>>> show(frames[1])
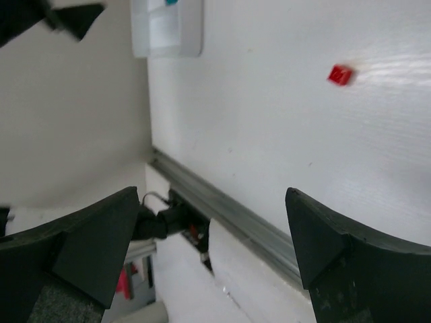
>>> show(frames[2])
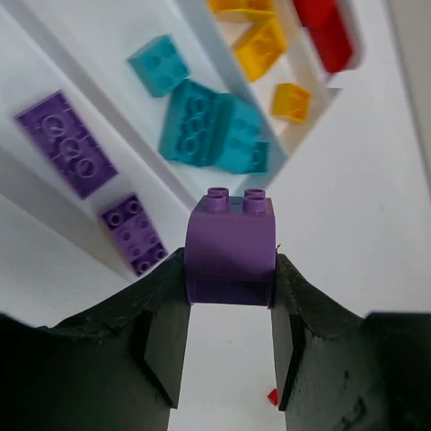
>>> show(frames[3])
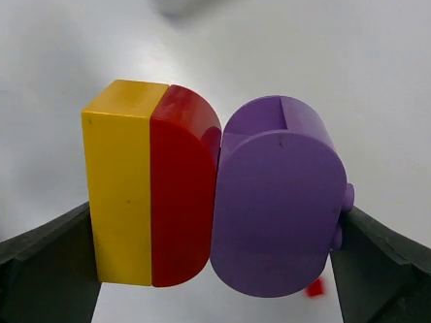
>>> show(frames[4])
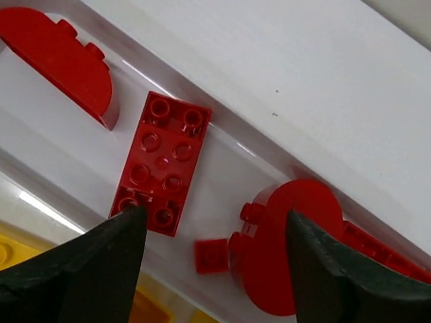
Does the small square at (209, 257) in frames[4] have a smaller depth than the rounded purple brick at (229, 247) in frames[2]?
No
